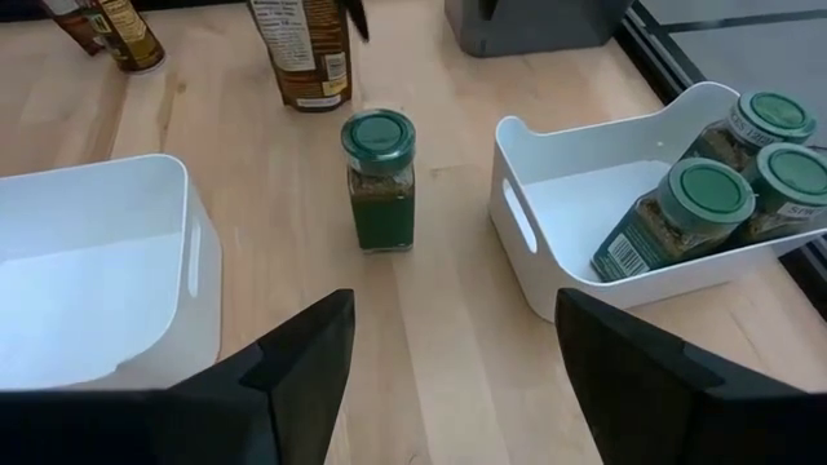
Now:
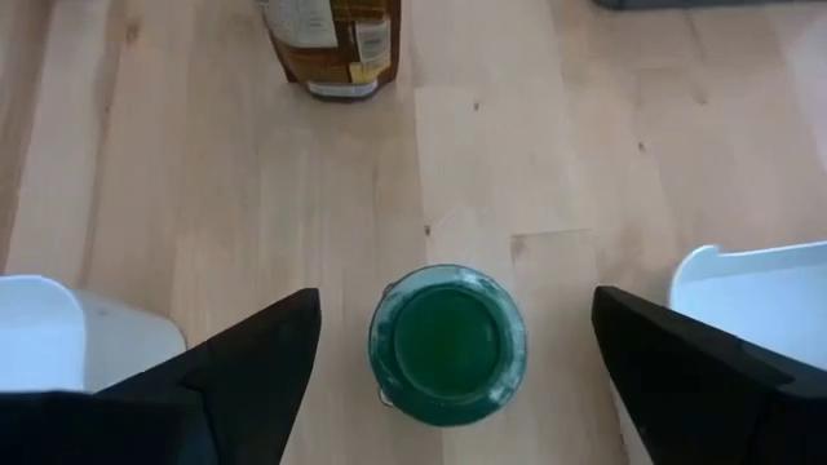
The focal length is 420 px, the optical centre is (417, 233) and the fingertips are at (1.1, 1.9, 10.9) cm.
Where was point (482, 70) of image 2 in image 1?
[404, 90]
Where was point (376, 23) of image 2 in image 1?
[336, 53]
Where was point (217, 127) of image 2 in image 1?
[239, 132]
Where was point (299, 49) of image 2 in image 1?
[292, 72]
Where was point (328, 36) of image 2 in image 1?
[310, 62]
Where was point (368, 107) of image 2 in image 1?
[335, 115]
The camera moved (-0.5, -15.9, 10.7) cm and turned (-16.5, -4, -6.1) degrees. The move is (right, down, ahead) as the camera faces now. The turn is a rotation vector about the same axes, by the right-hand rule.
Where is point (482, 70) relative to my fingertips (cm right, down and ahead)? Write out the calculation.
In image 1: (404, 90)
Lens distortion: small
Corrected for the turn = (404, 90) rotated by (16.5, 4, 6.1) degrees = (459, -64)
Shift in y = -64 − 70 = -134 px
Pixels from centre = -64 − 233 = -297 px
Depth = (focal length × move down − pixels from centre × move ahead) ÷ shift = (420 × (-15.9) − (-297) × 10.7) ÷ (-134) = (-6678 − (-3177.9)) ÷ (-134) = -3500.1 ÷ (-134) = 26.1 cm
Right of the camera = (x − centre x) × depth ÷ focal length = (482 − 417) × 26.1 ÷ 420 = 4.0 cm
Down from the camera = (y − centre y) × depth ÷ focal length = (70 − 233) × 26.1 ÷ 420 = -10.1 cm
Offset = (right, down, depth) − fingertips = (4.0, -10.1, 26.1) − (1.1, 1.9, 10.9) = (2.9, -12.0, 15.2) cm
Between the fingers? no
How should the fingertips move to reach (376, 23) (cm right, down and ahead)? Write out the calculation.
In image 1: (336, 53)
Lens distortion: small
Corrected for the turn = (336, 53) rotated by (16.5, 4, 6.1) degrees = (384, -121)
Shift in y = -121 − 23 = -144 px
Pixels from centre = -121 − 233 = -354 px
Depth = (focal length × move down − pixels from centre × move ahead) ÷ shift = (420 × (-15.9) − (-354) × 10.7) ÷ (-144) = (-6678 − (-3787.8)) ÷ (-144) = -2890.2 ÷ (-144) = 20.1 cm
Right of the camera = (x − centre x) × depth ÷ focal length = (376 − 417) × 20.1 ÷ 420 = -2.0 cm
Down from the camera = (y − centre y) × depth ÷ focal length = (23 − 233) × 20.1 ÷ 420 = -10.1 cm
Offset = (right, down, depth) − fingertips = (-2.0, -10.1, 20.1) − (1.1, 1.9, 10.9) = (-3.1, -12.0, 9.2) cm
Between the fingers? no
